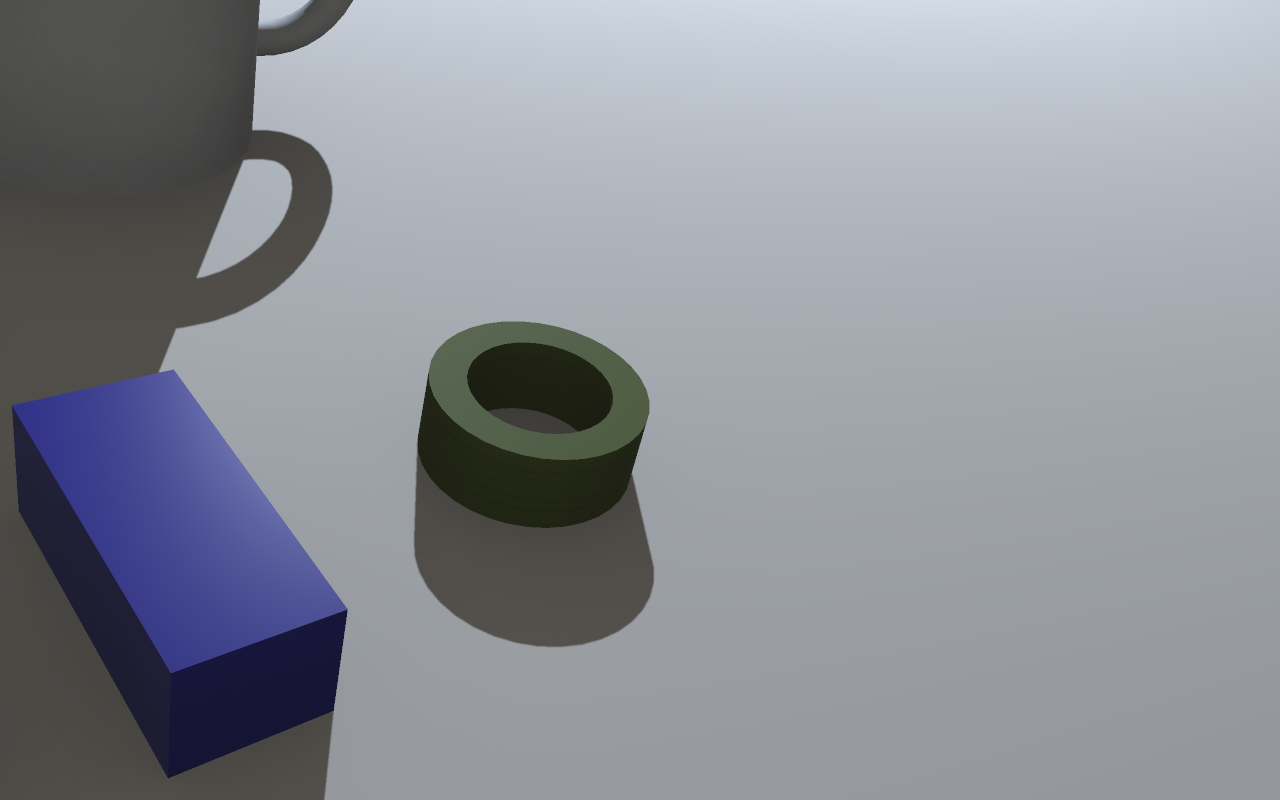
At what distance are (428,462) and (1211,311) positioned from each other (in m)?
0.278

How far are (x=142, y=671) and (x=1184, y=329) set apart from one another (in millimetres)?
332

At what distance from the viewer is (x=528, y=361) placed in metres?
0.305

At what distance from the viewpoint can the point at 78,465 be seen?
0.231m

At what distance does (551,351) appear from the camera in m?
0.303

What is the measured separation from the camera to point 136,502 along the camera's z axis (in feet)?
0.744

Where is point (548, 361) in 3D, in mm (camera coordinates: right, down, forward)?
(-21, -9, 305)

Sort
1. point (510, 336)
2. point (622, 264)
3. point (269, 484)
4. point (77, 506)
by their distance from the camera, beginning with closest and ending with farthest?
point (77, 506), point (269, 484), point (510, 336), point (622, 264)

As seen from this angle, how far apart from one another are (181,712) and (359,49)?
0.291m

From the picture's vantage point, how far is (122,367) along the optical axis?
0.293m

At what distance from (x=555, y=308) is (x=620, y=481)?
0.249ft

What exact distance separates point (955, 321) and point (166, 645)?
0.257 metres

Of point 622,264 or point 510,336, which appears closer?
point 510,336

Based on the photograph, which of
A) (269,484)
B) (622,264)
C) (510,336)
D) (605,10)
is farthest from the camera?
(605,10)

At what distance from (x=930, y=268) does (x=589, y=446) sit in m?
0.178

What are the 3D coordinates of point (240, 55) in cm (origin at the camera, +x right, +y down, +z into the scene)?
(-10.5, -9.0, 35.2)

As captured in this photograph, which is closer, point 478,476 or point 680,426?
point 478,476

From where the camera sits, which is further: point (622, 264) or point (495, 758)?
point (622, 264)

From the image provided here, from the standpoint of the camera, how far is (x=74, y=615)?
0.779 ft

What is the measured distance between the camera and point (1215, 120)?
1.920 feet

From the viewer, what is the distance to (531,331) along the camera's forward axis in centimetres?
30.5

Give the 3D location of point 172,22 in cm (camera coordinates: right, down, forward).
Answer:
(-11.3, -9.2, 32.5)

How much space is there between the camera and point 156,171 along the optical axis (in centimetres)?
34.7
